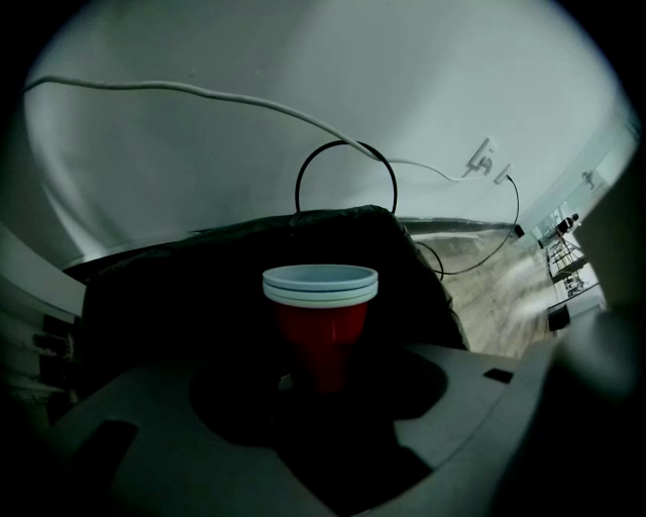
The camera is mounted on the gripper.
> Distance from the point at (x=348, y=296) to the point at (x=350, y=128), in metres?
about 0.245 m
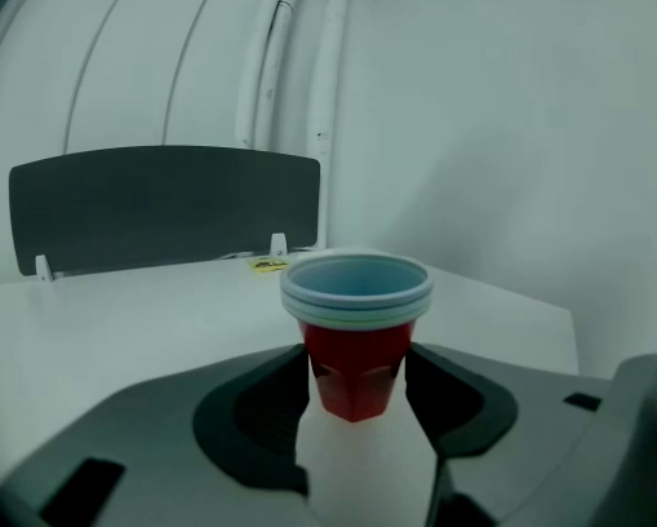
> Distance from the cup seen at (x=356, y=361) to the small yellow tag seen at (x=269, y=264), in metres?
about 0.366 m
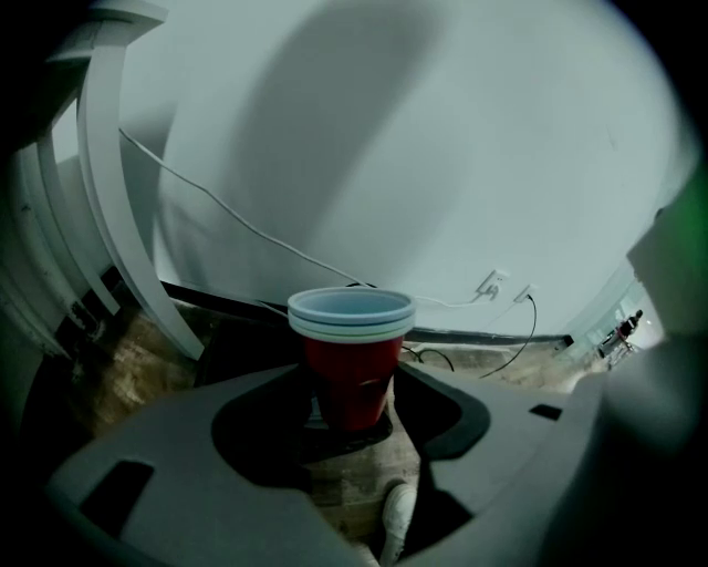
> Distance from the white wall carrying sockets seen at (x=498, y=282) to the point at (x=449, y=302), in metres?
about 0.175 m
